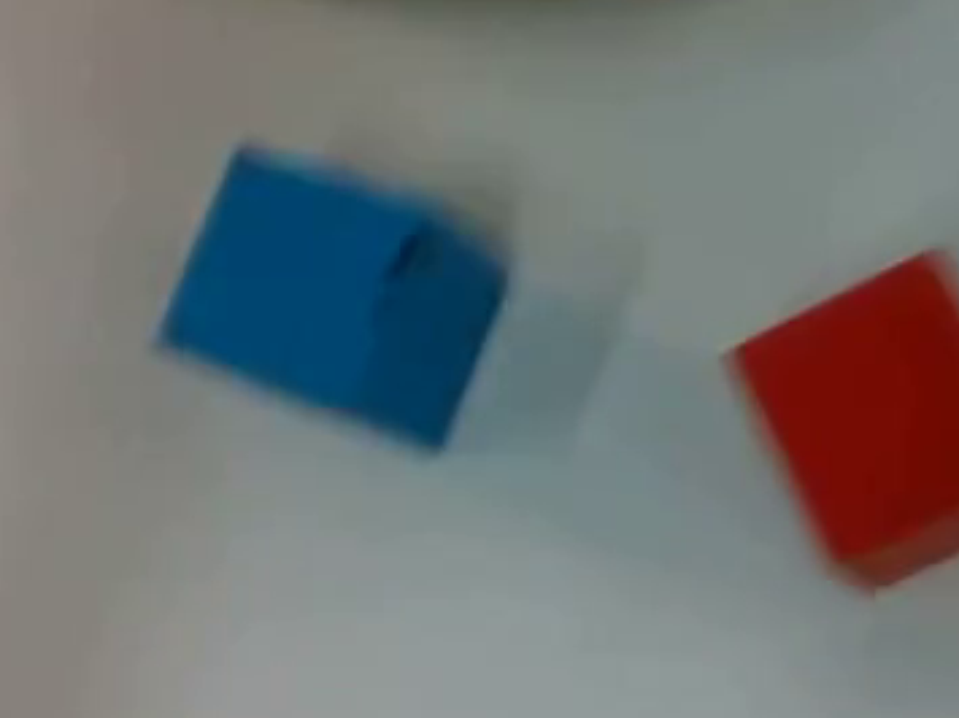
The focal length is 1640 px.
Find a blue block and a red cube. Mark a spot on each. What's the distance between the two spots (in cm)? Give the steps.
Blue block: at (333, 290), depth ≈ 34.7 cm
Red cube: at (903, 435), depth ≈ 31.4 cm
Difference in the image plane ≈ 12.0 cm
Depth difference = 34.7 - 31.4 = 3.3 cm
Straight-line distance = √(difference in the image plane² + depth difference²) = √(12.0² + 3.3²) = 12.4 cm
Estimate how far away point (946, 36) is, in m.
0.382
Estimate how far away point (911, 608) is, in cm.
35.8
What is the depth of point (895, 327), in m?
0.319
